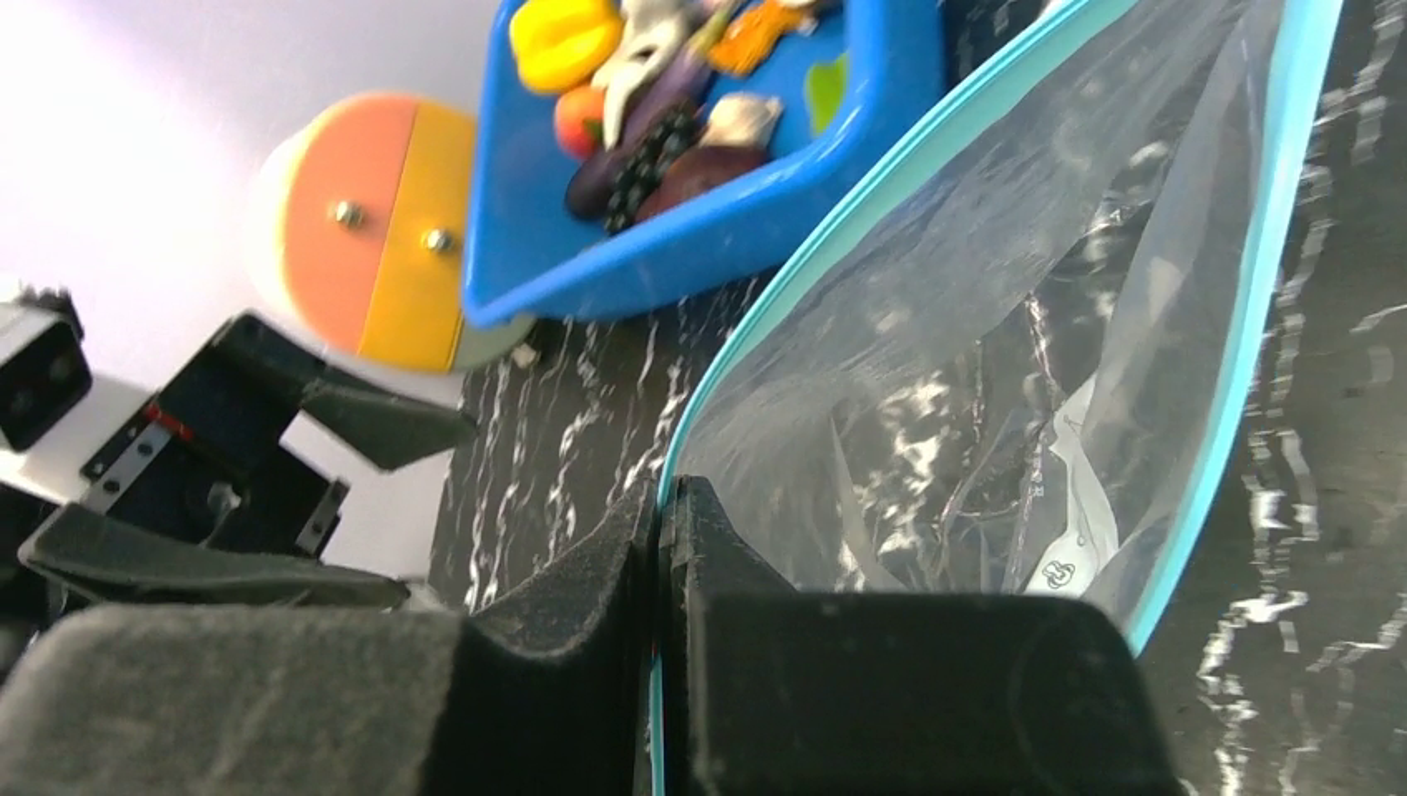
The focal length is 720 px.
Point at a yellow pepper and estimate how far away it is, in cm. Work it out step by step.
Location: (564, 32)
Endpoints: (511, 47), (616, 47)
Size in the image = 616 - 511 = 105 px
Actual size: about 8.5 cm
Depth = focal length * actual size / size in the image = 720 * 8.5 / 105 = 58.3 cm
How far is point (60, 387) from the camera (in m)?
0.28
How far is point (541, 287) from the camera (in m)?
0.49
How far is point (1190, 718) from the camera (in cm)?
28.8
